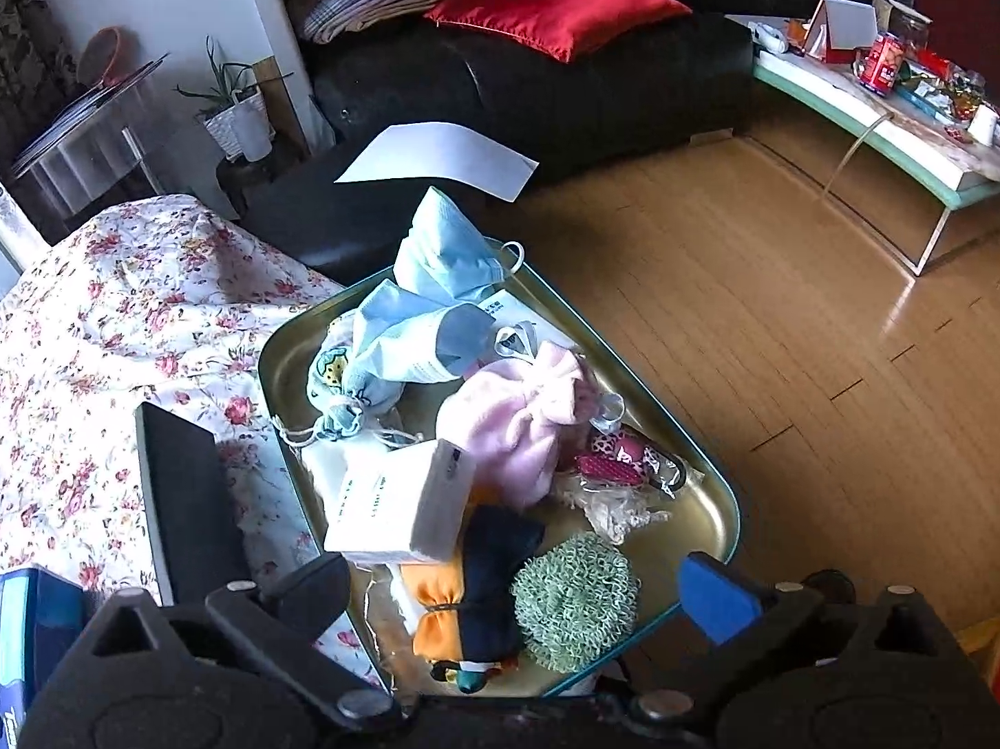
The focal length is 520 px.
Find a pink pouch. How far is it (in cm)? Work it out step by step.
Position in the image: (511, 414)
Edge pixels: (482, 368), (559, 455)
Span in the image = √((559 - 482)² + (455 - 368)²) = 116 px
True span ≈ 5.5 cm
Distance = focal length × true span / span in the image = 520 × 5.5 / 116 = 24.7 cm
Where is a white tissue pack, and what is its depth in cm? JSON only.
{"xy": [400, 504], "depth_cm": 19.9}
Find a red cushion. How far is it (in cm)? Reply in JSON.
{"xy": [561, 16], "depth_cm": 69.8}
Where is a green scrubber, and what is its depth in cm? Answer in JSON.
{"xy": [576, 594], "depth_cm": 20.7}
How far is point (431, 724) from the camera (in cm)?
5.8
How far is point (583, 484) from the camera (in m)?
0.246
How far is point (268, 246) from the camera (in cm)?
52.2
